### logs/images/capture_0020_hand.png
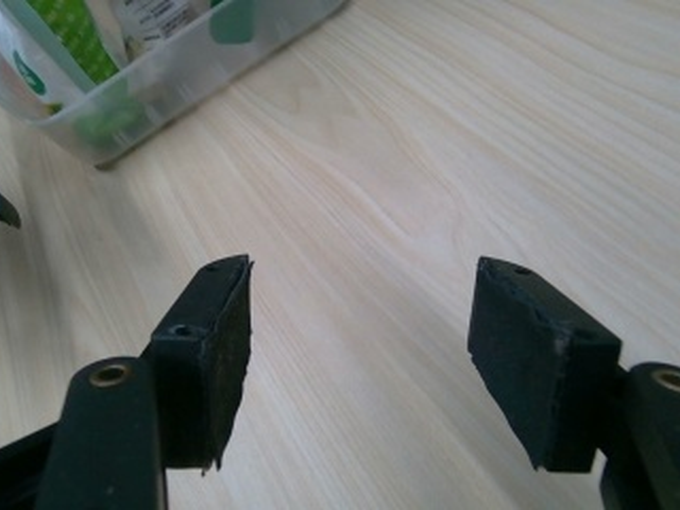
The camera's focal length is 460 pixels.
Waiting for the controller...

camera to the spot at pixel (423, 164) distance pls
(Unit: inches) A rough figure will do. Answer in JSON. {"result_in": 9}
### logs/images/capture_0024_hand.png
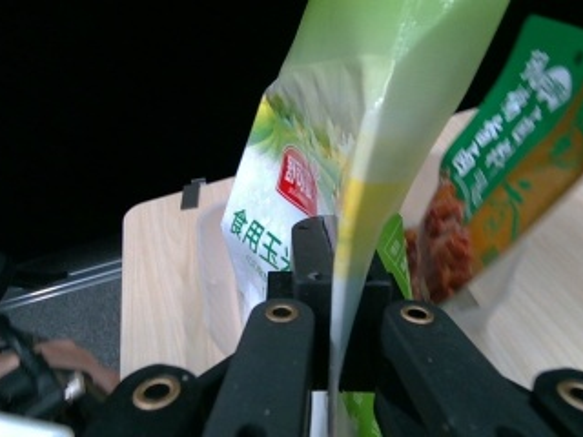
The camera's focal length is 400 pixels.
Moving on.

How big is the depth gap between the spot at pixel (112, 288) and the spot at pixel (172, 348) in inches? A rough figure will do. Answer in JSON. {"result_in": 34}
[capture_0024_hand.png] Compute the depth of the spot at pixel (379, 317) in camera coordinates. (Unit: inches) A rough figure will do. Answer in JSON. {"result_in": 3}
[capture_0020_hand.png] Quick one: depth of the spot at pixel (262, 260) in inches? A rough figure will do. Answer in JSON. {"result_in": 9}
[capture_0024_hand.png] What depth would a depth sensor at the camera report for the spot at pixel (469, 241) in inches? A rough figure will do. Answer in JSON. {"result_in": 11}
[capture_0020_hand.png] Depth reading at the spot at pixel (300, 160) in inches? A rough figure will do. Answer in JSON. {"result_in": 10}
